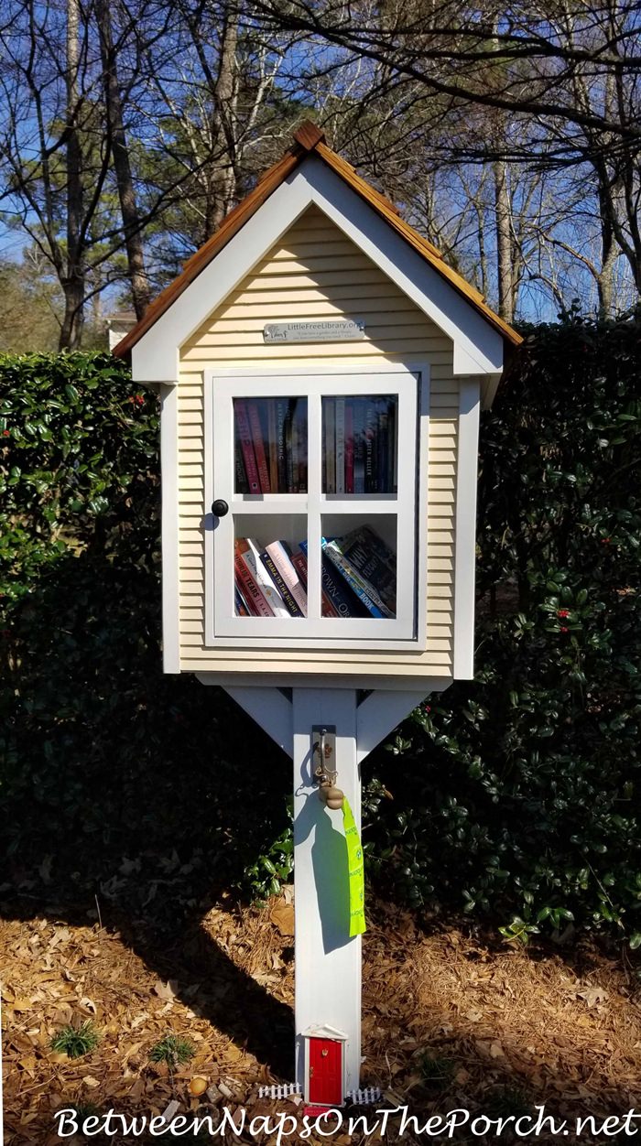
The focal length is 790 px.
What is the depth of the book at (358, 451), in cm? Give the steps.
Opposite edges: (359, 398), (359, 494)
Real size ≈ 27.5 cm
Apparent size = 494 - 398 = 96 px
Distance = focal length * real size / apparent size = 790 * 27.5 / 96 = 226.3 cm
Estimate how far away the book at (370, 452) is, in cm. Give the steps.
Opposite edges: (370, 400), (369, 493)
Real size ≈ 26.6 cm
Apparent size = sqrt((370 - 369)^2 + (493 - 400)^2) = 93 px
Distance = focal length * real size / apparent size = 790 * 26.6 / 93 = 226.0 cm
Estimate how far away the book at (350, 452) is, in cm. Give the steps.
Opposite edges: (349, 399), (350, 494)
Real size ≈ 27.1 cm
Apparent size = sqrt((350 - 349)^2 + (494 - 399)^2) = 95 px
Distance = focal length * real size / apparent size = 790 * 27.1 / 95 = 225.4 cm
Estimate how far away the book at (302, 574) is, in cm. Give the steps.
Opposite edges: (300, 544), (334, 618)
Real size ≈ 23.8 cm
Apparent size = sqrt((334 - 300)^2 + (618 - 544)^2) = 81 px
Distance = focal length * real size / apparent size = 790 * 23.8 / 81 = 232.1 cm
